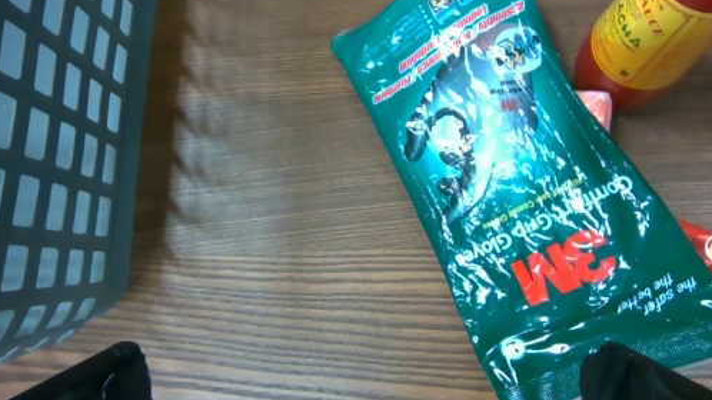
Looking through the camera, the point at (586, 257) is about 0.264 metres away.
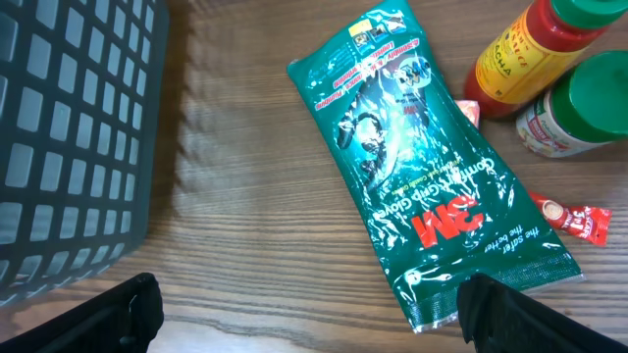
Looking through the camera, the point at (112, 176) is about 0.280 metres away.
